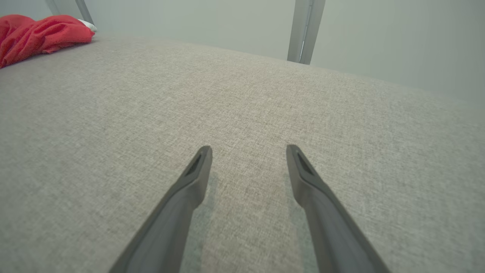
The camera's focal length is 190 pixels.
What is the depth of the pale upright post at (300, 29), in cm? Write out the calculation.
Physical size ≈ 6.7 cm
Opposite edges: (291, 28), (317, 32)
Apparent size = √((317 - 291)² + (32 - 28)²) = 26 px
Depth = focal length × physical size / apparent size = 190 × 6.7 / 26 = 49.0 cm
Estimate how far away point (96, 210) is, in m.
0.10
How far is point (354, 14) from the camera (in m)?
0.41
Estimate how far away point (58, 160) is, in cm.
12.3
